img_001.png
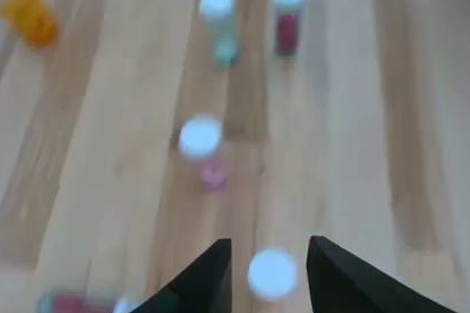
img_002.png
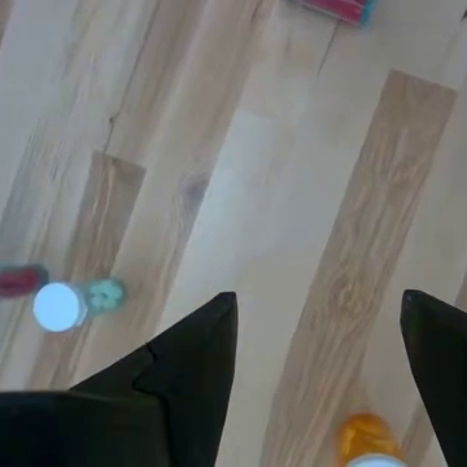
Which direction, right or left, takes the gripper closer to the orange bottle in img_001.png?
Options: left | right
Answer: left
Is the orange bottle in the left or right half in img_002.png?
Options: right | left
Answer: right
